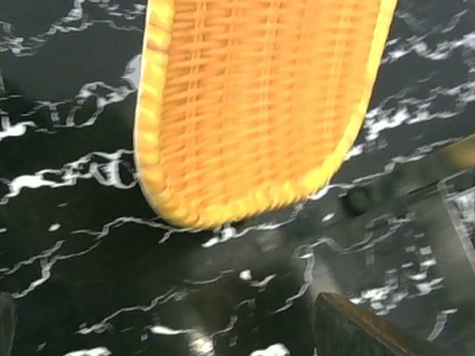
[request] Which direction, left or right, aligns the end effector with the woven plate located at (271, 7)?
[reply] I'd say right.
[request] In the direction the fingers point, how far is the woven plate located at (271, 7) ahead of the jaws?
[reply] That'd be 17.1 cm.
